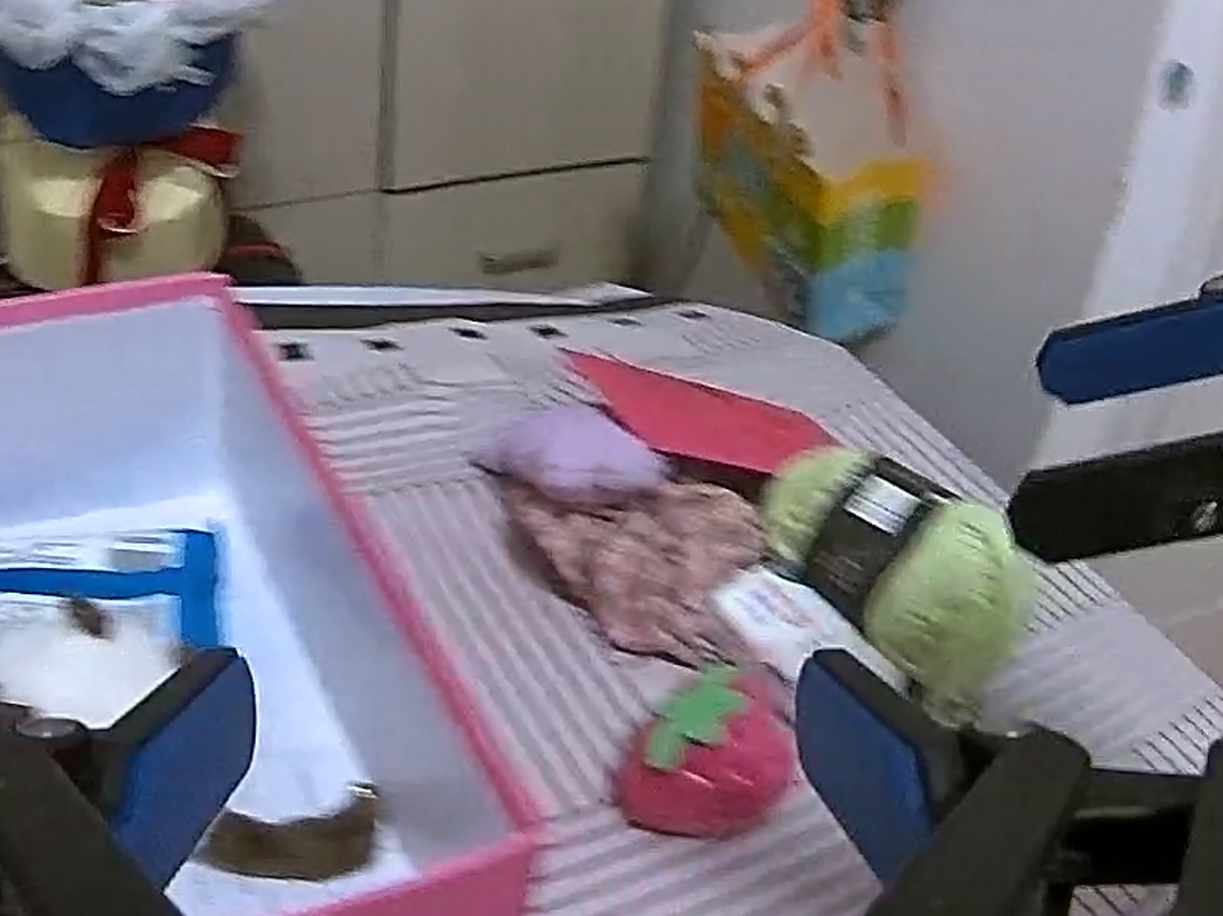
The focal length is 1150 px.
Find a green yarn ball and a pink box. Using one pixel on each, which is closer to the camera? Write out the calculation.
Green yarn ball: at (941, 584), depth ≈ 42.1 cm
Pink box: at (410, 884), depth ≈ 23.0 cm
Comparison: 23.0 < 42.1
Closer to the camera: pink box
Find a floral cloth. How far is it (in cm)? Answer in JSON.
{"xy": [641, 545], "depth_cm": 45.4}
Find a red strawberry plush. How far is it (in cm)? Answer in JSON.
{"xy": [703, 761], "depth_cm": 36.8}
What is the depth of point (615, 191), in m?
1.38
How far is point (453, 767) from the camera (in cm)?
28.9
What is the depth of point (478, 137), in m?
1.25
